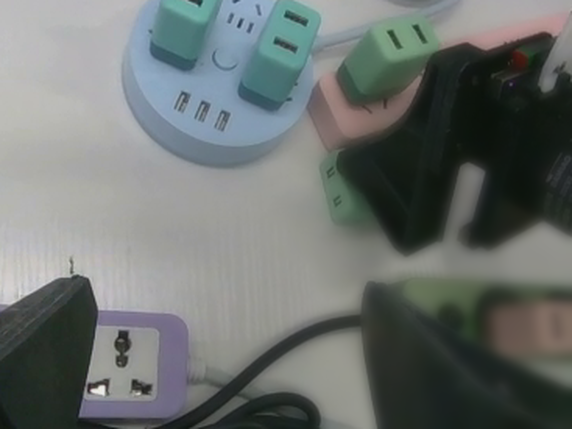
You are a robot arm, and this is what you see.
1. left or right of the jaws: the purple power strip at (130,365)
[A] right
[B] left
[B]
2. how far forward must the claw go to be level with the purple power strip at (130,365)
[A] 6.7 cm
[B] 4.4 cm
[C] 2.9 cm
[B]
